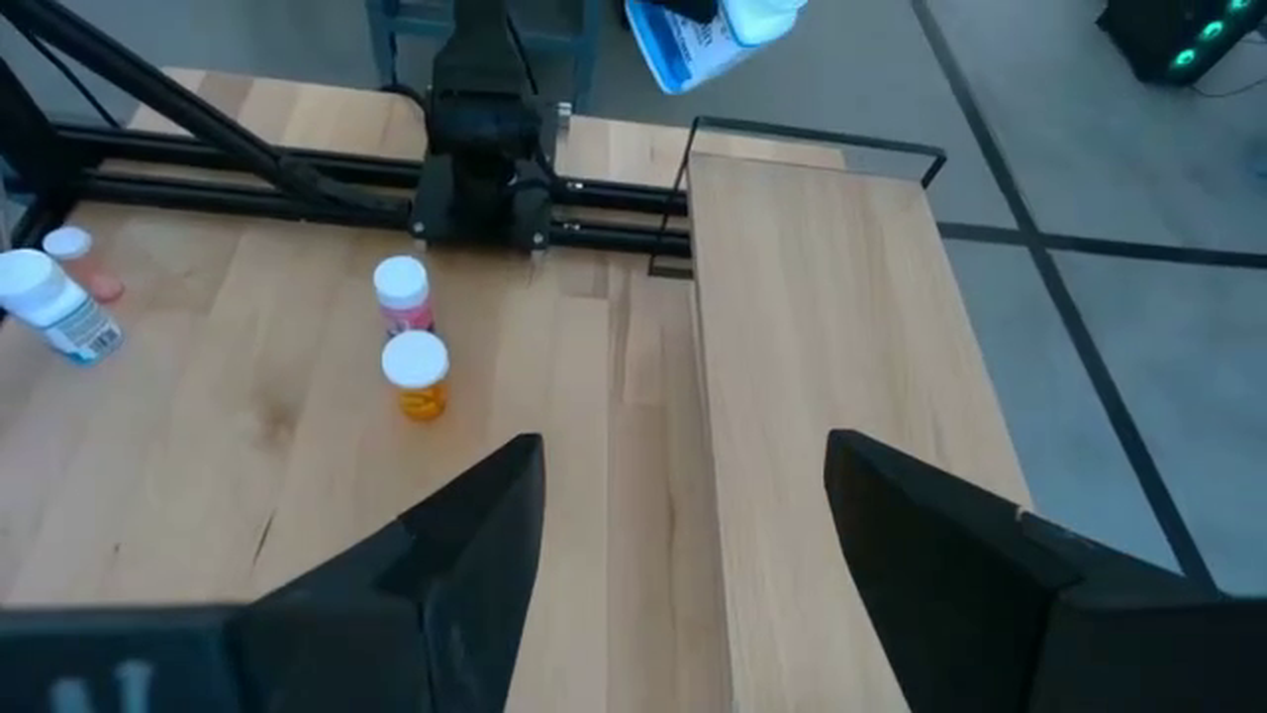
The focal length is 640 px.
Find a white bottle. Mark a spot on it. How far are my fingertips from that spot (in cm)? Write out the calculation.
Where the fingertips would meet: at (693, 459), depth ≈ 10.9 cm
White bottle: at (46, 300), depth ≈ 42.7 cm
Ahead = object depth - fingertip depth = 42.7 - 10.9 = 31.8 cm
Right of the fingertips ≈ -40.7 cm
Down from the fingertips ≈ -5.3 cm
Straight-line distance = √(ahead² + right² + down²) = √(31.8² + (-40.7)² + (-5.3)²) = 51.9 cm
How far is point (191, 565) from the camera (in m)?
0.420
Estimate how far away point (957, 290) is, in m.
0.455
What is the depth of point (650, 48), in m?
0.274
